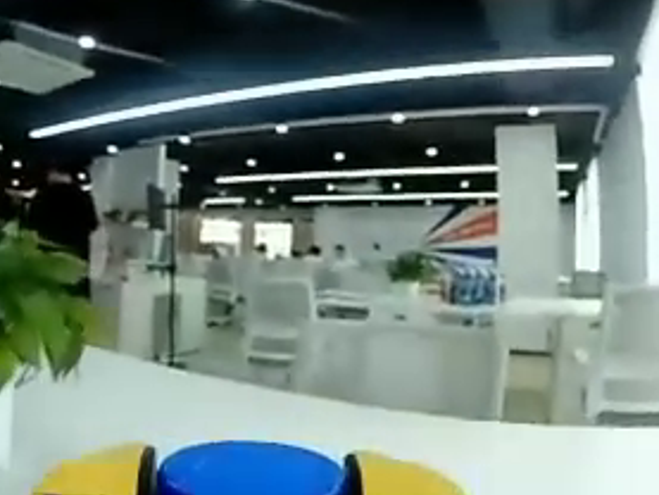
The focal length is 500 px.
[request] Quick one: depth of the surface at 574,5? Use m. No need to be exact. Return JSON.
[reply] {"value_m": 3.01}
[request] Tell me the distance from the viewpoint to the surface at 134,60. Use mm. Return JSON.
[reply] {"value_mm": 3620}
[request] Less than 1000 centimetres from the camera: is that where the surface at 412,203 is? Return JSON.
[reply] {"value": true}
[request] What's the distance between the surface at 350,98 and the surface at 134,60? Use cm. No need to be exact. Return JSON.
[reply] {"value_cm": 200}
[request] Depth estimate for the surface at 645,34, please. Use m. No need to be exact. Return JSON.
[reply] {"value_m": 3.16}
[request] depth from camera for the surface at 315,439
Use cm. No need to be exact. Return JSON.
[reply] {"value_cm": 77}
